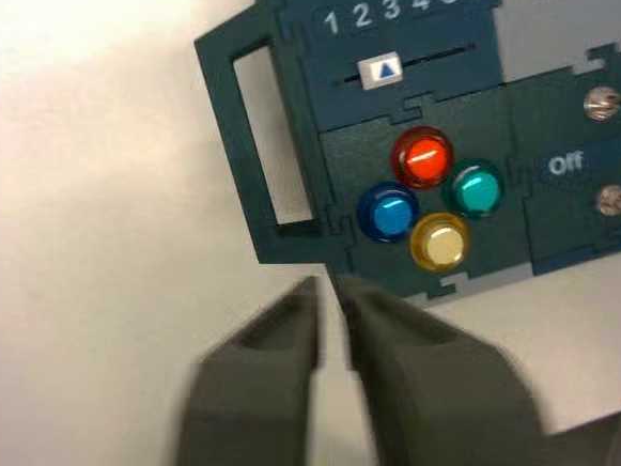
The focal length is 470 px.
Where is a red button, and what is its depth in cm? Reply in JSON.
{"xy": [422, 151], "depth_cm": 23.5}
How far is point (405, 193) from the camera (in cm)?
24.3
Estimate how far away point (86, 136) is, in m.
0.31
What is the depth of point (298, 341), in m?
0.09
